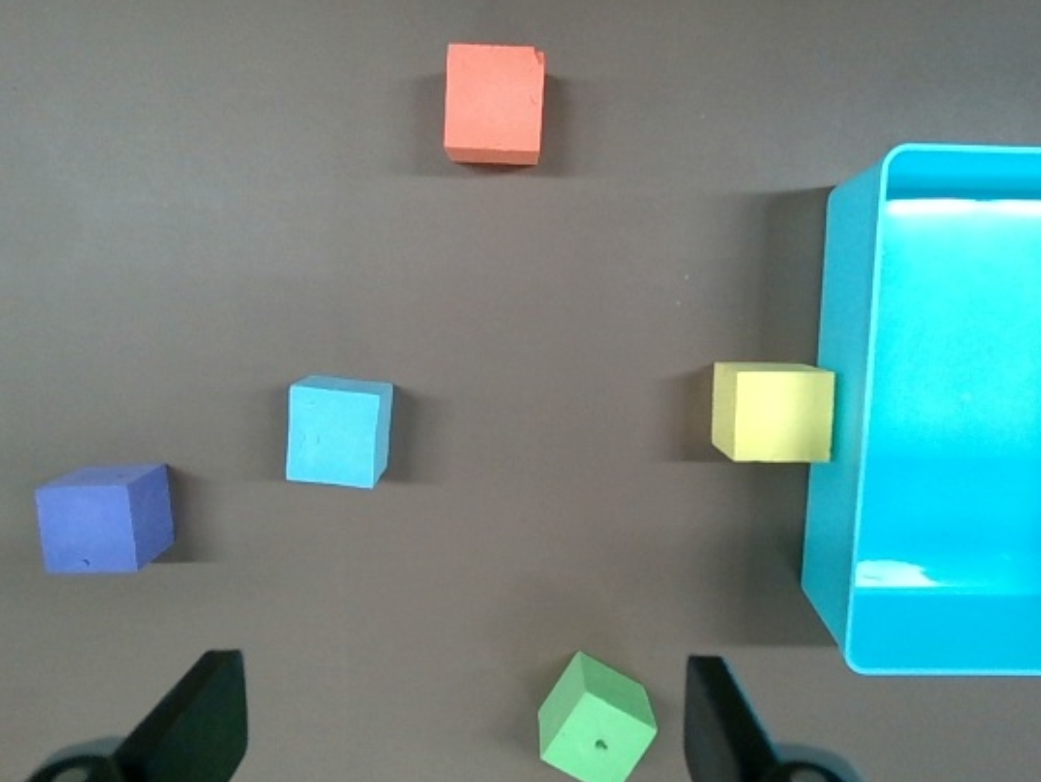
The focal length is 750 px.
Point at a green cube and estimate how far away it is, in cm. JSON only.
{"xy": [596, 717], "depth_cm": 51.5}
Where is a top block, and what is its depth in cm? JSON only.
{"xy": [492, 101], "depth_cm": 45.3}
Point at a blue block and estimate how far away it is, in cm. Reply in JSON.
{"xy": [105, 517], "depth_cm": 49.2}
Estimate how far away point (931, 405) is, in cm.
54.2
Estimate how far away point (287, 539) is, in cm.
55.7
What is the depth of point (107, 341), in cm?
53.4
